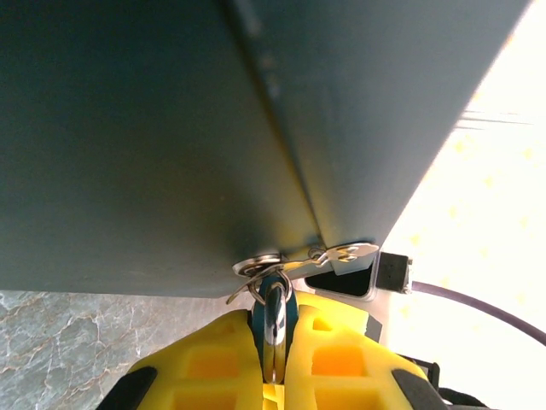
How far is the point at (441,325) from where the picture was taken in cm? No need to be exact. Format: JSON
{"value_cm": 62}
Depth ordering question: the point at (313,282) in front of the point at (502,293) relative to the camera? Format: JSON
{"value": true}
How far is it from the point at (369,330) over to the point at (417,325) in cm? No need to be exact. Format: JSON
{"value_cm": 57}
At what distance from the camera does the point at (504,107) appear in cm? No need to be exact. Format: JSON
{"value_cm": 66}
